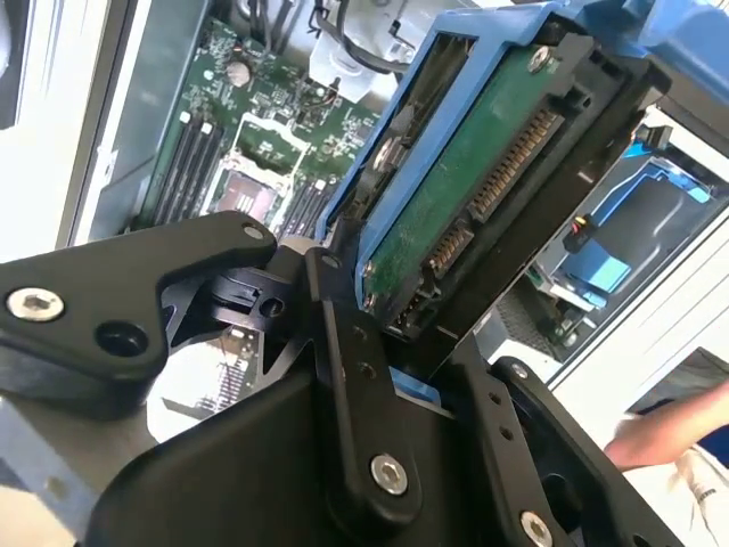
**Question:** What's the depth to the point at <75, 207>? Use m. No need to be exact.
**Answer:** Roughly 0.32 metres from the viewpoint.

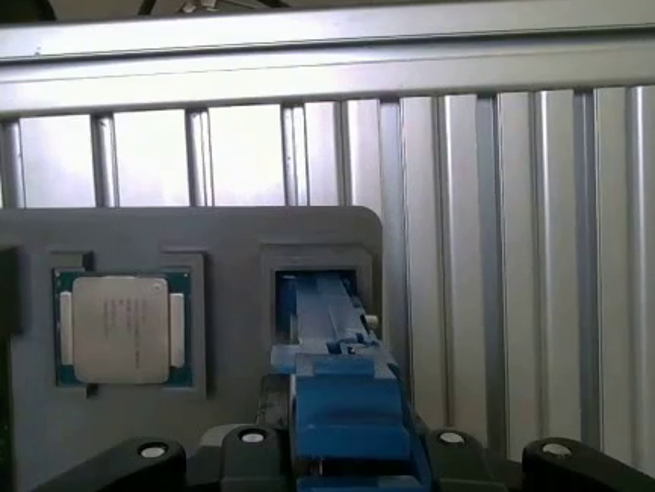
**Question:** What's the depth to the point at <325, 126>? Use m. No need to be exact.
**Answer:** Roughly 0.25 metres from the viewpoint.

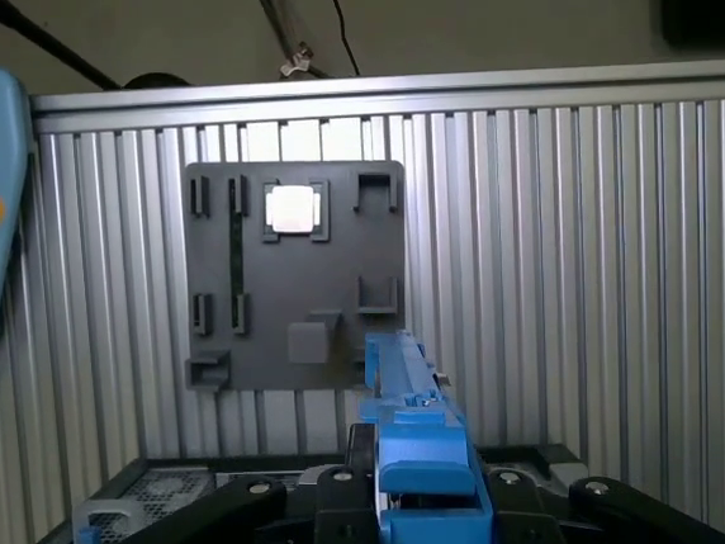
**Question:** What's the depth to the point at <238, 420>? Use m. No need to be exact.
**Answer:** Roughly 0.48 metres from the viewpoint.

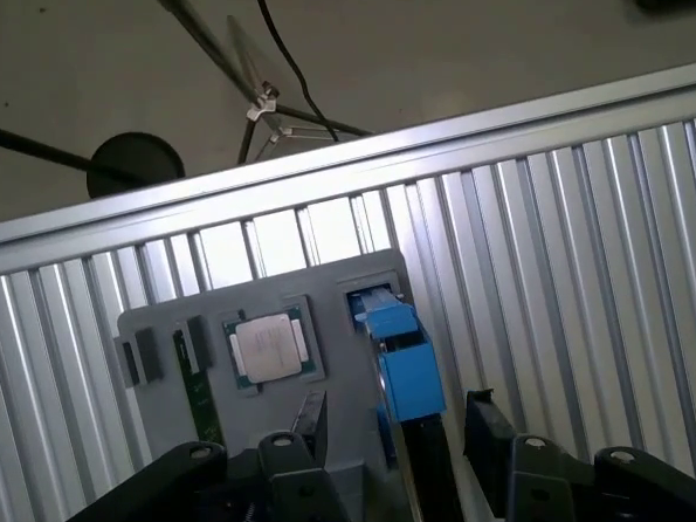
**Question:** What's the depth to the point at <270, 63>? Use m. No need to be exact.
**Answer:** Roughly 1.12 metres from the viewpoint.

